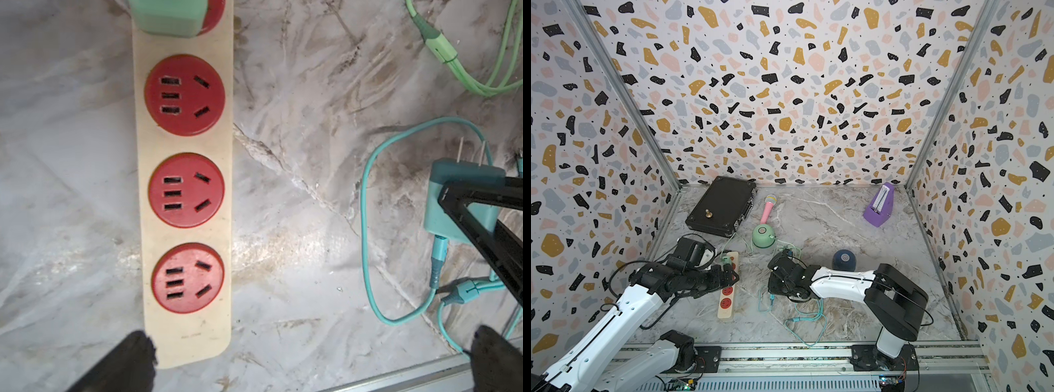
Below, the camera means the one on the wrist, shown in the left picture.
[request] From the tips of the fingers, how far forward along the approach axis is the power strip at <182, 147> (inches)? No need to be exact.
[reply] Close to 4 inches.
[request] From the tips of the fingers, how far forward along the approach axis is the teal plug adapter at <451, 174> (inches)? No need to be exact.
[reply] Close to 5 inches.
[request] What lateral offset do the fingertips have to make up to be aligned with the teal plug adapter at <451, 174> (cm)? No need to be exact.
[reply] Maybe 9 centimetres right.
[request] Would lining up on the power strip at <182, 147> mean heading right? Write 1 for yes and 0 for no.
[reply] 0
